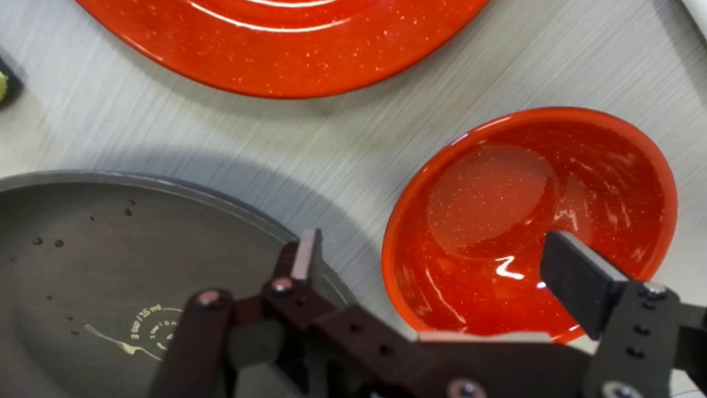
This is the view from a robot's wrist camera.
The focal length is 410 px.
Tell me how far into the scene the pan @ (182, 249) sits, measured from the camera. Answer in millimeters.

281 mm

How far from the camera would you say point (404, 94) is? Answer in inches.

9.6 in

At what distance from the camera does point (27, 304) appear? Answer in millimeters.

296 mm

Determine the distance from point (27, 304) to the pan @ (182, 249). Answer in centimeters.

12.7 cm

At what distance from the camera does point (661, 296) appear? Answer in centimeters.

11.2 cm

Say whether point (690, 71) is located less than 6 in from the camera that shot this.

No

